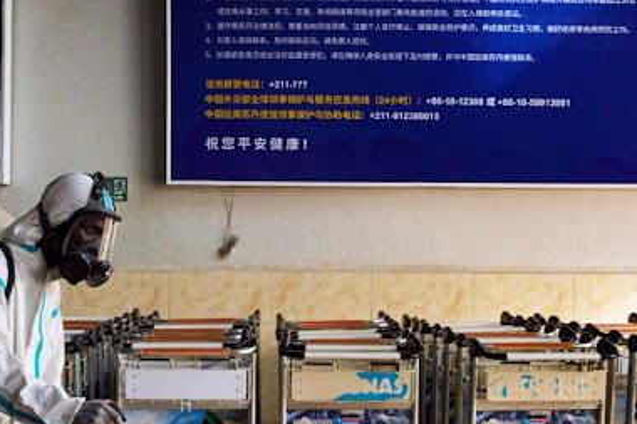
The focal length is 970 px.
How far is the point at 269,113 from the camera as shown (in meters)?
5.09

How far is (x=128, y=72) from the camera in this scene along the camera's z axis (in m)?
5.19

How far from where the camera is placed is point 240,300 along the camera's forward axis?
17.0 feet

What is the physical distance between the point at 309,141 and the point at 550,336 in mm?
1663

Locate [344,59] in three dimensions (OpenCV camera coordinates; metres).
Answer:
(0.14, -0.79, 5.09)

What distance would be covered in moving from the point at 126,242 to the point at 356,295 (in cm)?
126

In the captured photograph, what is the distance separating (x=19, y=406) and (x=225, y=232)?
3050mm

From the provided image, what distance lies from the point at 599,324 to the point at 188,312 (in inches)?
83.7

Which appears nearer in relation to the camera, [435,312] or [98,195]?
[98,195]

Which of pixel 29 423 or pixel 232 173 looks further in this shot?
pixel 232 173

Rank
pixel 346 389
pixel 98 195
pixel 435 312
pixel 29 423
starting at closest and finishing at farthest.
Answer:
pixel 29 423 < pixel 98 195 < pixel 346 389 < pixel 435 312

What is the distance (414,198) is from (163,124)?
1396 millimetres

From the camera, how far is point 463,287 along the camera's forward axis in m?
5.17

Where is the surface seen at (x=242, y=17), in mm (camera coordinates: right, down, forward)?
(-395, -1007, 5072)

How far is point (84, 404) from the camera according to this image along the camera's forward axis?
7.11ft

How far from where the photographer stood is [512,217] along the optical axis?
204 inches

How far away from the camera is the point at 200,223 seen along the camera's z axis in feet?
17.1

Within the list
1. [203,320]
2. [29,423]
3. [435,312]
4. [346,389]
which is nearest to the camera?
[29,423]

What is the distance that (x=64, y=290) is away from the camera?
5.26m

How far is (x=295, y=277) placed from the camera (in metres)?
5.17

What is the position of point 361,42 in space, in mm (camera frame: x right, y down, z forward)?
(223, -880, 5082)

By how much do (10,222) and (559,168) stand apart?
3182 mm

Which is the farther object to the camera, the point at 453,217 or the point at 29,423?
the point at 453,217
